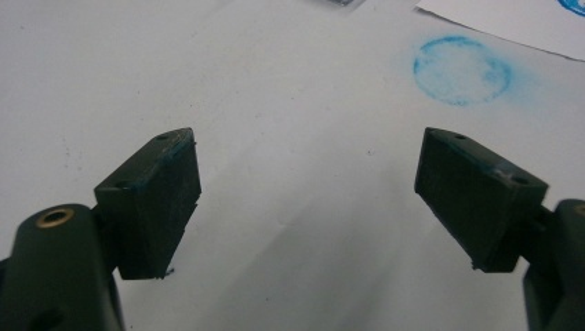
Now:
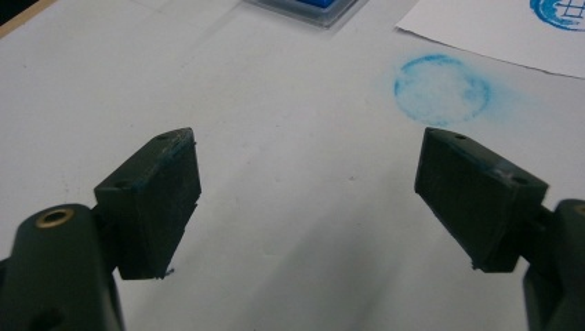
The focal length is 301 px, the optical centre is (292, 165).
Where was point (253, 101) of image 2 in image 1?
[267, 73]
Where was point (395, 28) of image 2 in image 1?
[415, 8]
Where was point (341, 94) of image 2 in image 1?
[359, 70]
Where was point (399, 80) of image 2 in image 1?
[418, 59]
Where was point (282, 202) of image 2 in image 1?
[296, 172]
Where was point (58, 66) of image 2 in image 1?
[59, 29]
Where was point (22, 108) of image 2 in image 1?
[19, 69]
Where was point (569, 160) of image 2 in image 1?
out of view
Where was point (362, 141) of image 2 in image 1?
[380, 116]
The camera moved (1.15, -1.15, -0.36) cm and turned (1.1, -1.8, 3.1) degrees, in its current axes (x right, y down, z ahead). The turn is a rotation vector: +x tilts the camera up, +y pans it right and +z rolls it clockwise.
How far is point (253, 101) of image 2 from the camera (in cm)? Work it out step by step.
In image 1: (267, 73)
Lens distortion: small
With the camera's turn undone = (267, 73) rotated by (-1.1, 1.8, -3.1) degrees = (272, 81)
Disparity in y = 81 - 101 = -20 px
Pixels from centre = 81 - 165 = -84 px
Depth = (focal length · move down - pixels from centre · move ahead) / disparity = (301 · (-1.15) - (-84) · (-0.36)) / (-20) = (-346.15 - 30.24) / (-20) = -376.39 / (-20) = 18.8 cm
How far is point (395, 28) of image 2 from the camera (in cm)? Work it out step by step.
In image 1: (415, 8)
Lens distortion: small
With the camera's turn undone = (415, 8) rotated by (-1.1, 1.8, -3.1) degrees = (416, 7)
Disparity in x = 416 - 395 = 21 px
Pixels from centre = 416 - 292 = 124 px
Depth = (focal length · move right - pixels from centre · move ahead) / disparity = (301 · 1.15 - 124 · (-0.36)) / 21 = (346.15 - (-44.64)) / 21 = 390.79 / 21 = 18.6 cm
